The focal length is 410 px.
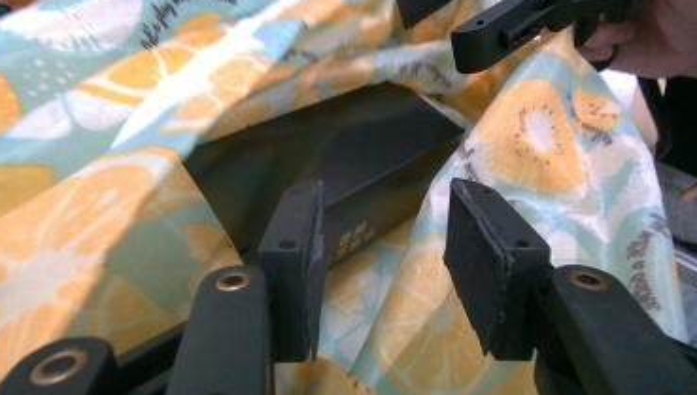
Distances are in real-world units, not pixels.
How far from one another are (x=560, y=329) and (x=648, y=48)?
0.224 m

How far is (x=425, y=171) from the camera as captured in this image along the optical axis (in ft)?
0.611

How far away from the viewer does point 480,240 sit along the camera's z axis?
0.257 ft

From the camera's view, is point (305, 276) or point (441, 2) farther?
point (441, 2)

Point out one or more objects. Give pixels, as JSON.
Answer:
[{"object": "bag", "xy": [89, 195]}]

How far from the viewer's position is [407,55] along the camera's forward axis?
7.66 inches

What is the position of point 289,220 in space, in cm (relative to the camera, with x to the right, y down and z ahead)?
(-1.2, 0.4, 8.1)

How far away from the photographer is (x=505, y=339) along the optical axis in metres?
0.074

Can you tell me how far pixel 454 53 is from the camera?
17.6 centimetres

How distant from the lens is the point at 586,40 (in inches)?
7.58

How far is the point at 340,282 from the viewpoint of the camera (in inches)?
7.05

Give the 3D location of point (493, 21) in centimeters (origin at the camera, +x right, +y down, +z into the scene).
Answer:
(5.9, -7.1, 16.4)

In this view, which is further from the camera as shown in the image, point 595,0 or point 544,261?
point 595,0

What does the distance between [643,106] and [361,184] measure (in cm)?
33.1

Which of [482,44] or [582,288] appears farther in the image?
[482,44]

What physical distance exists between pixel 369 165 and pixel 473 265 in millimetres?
89

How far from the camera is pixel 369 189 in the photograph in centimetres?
16.2

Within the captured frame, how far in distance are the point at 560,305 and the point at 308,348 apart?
42mm
